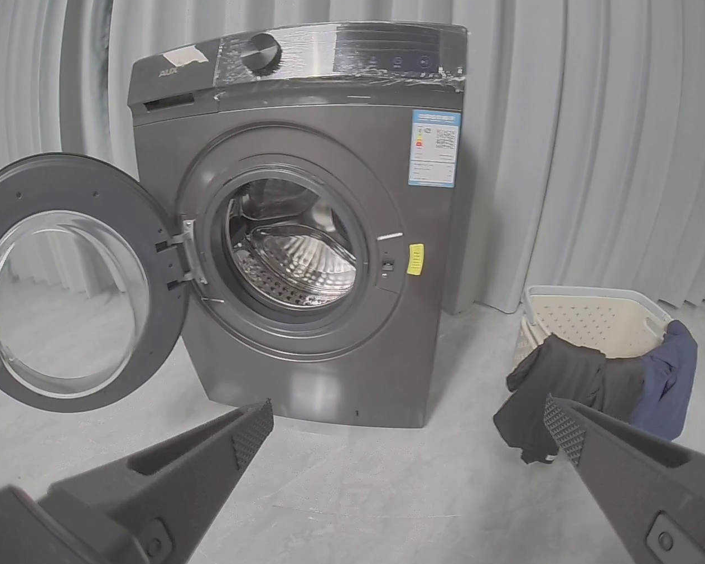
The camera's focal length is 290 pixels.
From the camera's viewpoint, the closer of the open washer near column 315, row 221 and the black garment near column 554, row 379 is the black garment.
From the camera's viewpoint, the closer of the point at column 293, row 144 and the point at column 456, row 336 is the point at column 293, row 144.
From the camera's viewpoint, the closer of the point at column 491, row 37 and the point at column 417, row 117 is the point at column 417, row 117.
